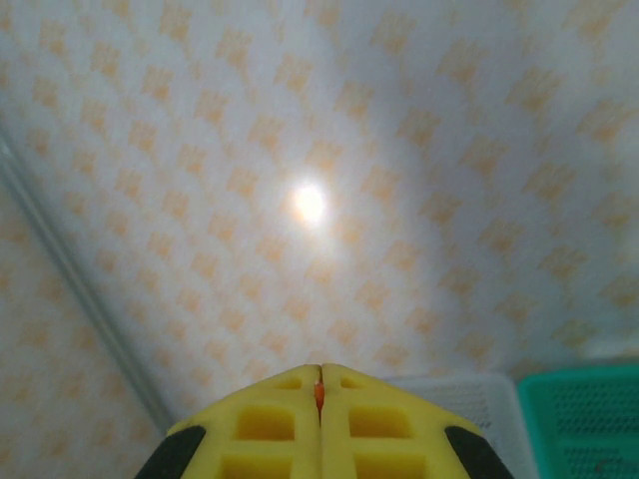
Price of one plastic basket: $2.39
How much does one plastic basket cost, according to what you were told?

$2.39

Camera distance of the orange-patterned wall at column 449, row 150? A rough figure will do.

53 cm.

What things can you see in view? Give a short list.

Gripper fingers, patterned surface, white basket, green basket

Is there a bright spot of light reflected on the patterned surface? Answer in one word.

Yes

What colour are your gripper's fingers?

Yellow

